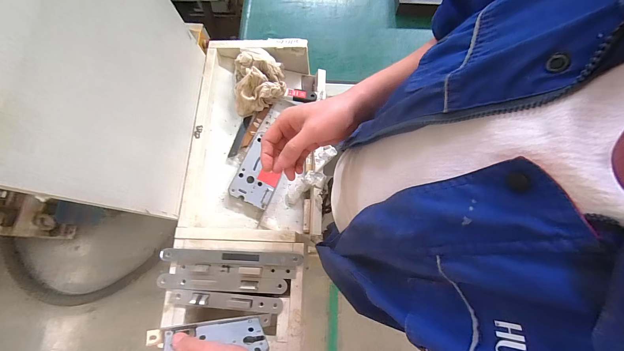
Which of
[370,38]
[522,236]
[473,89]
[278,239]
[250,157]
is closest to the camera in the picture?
[522,236]

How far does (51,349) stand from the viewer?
1.448m

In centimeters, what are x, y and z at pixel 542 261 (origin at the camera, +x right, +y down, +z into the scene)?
(13.8, 5.1, 16.2)

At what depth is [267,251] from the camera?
1.432 feet

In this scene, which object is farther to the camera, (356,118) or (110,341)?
(110,341)

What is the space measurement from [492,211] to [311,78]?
52.1 centimetres

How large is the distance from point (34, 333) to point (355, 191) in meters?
2.080

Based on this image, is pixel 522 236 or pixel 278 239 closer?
pixel 522 236

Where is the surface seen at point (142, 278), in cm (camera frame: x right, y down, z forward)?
(-99.1, 60.3, 158.0)

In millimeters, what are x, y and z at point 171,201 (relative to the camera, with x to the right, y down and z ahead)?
(-229, 42, 440)

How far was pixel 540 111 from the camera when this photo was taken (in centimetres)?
17.6

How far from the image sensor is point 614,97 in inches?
5.90

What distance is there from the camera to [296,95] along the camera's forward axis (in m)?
0.578

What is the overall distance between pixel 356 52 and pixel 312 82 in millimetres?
331

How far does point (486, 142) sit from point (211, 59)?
1.733ft

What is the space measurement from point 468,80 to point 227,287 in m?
0.415

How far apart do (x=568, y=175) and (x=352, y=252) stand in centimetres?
24.0

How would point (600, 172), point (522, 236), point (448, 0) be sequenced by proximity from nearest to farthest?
1. point (600, 172)
2. point (522, 236)
3. point (448, 0)

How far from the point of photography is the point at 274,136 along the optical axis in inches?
14.19

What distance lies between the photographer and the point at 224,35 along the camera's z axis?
2118 mm

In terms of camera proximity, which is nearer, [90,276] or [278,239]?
[278,239]

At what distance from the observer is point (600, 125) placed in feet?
0.499

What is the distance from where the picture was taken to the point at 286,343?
1.319 ft
